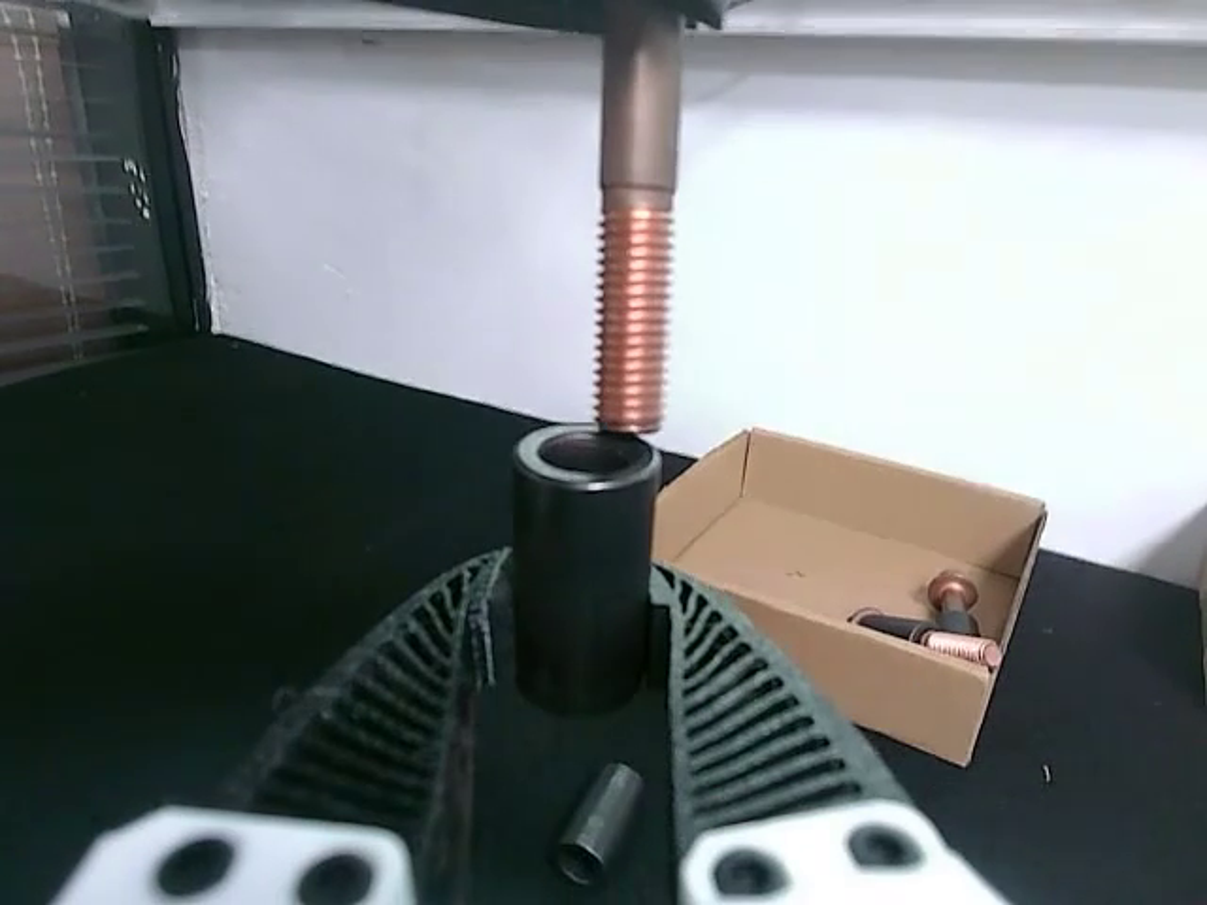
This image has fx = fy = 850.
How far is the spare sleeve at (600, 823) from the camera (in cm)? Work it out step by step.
True size ≈ 1.6 cm
Opposite edges: (576, 810), (622, 836)
Apparent size = √((622 - 576)² + (836 - 810)²) = 53 px
Depth = focal length · true size / apparent size = 850 · 1.6 / 53 = 25.7 cm
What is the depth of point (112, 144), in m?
0.622
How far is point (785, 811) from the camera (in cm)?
8.2
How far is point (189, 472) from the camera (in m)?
0.486
